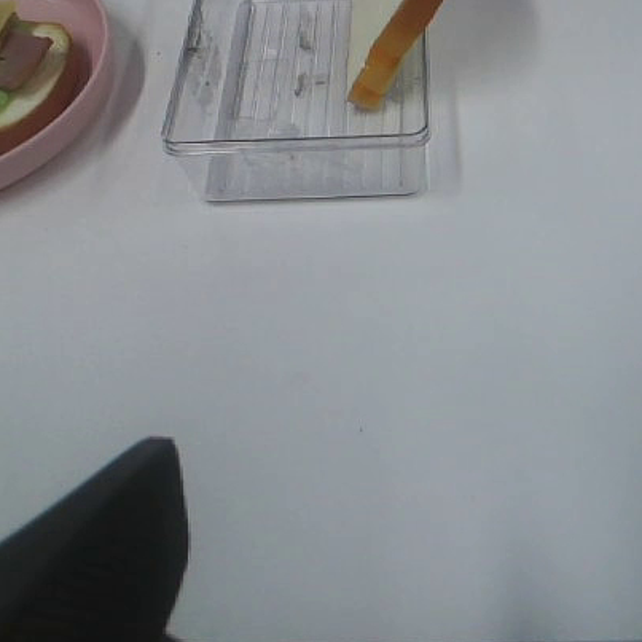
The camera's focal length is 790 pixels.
In the tool frame, what's the up-or-down component of the offset to the bread near column 45, row 96 from the tool axis, in cm?
up 0.6 cm
gripper pushed 60 cm where it points... still short of the bread near column 45, row 96? Yes or no?
no
From the wrist camera view, is the bread near column 45, row 96 on the gripper's left side? Yes or no?
yes
